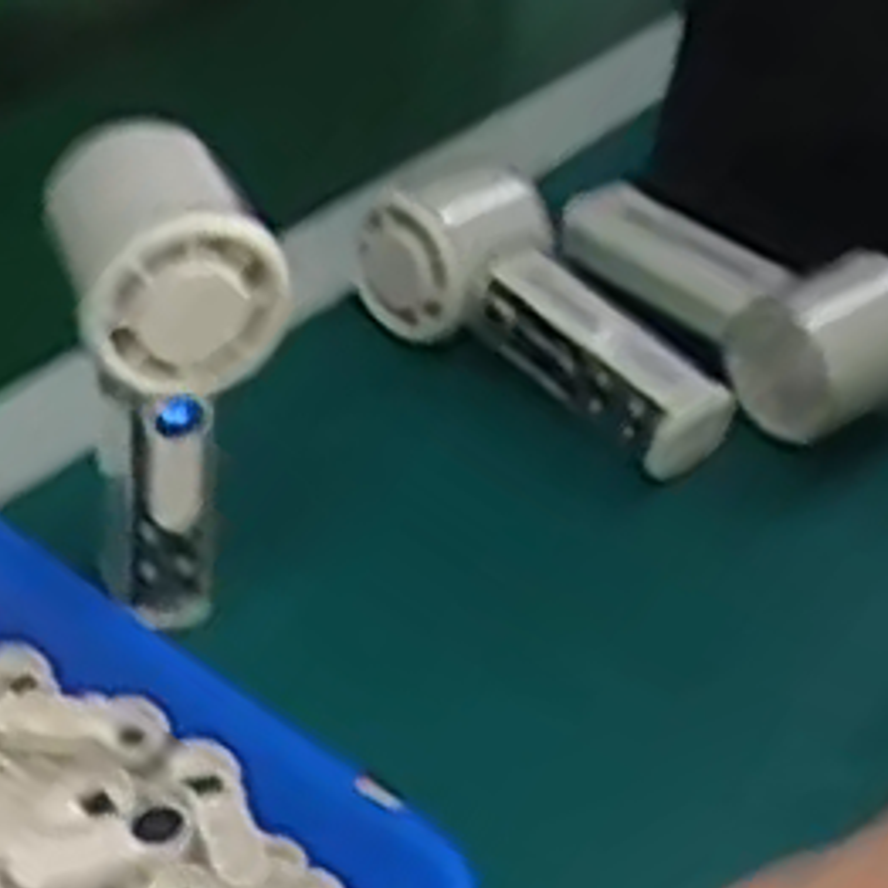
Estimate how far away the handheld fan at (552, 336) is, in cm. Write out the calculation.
Edge pixels: (372, 211), (735, 411)
Physical span ≈ 15.5 cm
Span in the image = √((735 - 372)² + (411 - 211)²) = 414 px
Focal length ≈ 1890 px
Depth = focal length × physical span / span in the image = 1890 × 15.5 / 414 = 70.8 cm
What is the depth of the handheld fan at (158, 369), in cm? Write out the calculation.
Edge pixels: (115, 121), (200, 623)
Physical span ≈ 15.1 cm
Span in the image = √((200 - 115)² + (623 - 121)²) = 509 px
Depth = focal length × physical span / span in the image = 1890 × 15.1 / 509 = 56.1 cm
